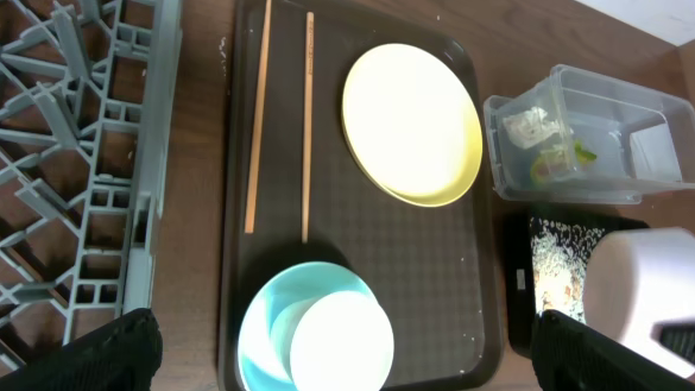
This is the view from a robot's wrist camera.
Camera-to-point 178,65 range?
~332 mm
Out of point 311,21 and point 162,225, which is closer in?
Point 162,225
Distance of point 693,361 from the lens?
~265 mm
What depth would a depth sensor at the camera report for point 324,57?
~402 mm
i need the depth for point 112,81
~297 mm
